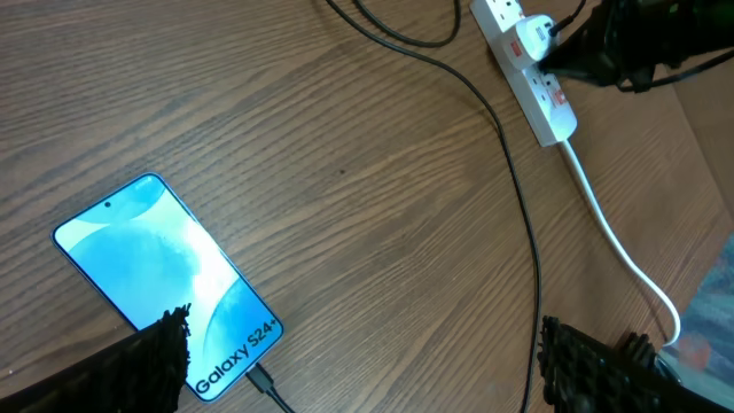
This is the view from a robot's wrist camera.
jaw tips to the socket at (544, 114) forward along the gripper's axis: 385 millimeters.
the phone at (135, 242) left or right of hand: Left.
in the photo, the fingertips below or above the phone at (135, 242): Below.
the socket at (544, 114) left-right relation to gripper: Right.
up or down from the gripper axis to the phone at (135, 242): Down.
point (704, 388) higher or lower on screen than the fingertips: Lower.
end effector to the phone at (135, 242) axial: 146 millimeters.
